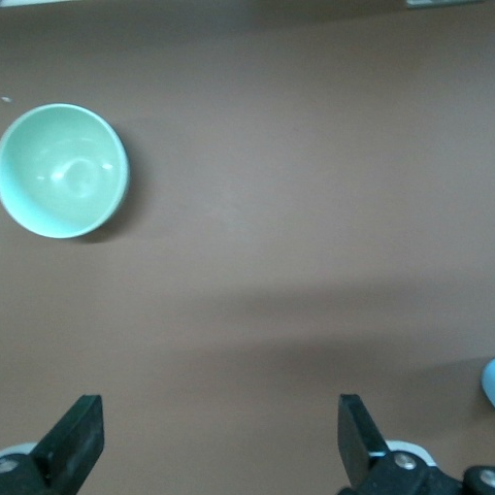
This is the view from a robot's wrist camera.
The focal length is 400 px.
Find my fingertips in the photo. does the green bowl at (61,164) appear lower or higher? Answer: higher
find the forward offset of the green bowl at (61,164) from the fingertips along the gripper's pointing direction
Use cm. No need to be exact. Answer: ~29 cm
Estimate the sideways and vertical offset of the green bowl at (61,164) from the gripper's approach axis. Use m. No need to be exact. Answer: left: 0.20 m, up: 0.13 m
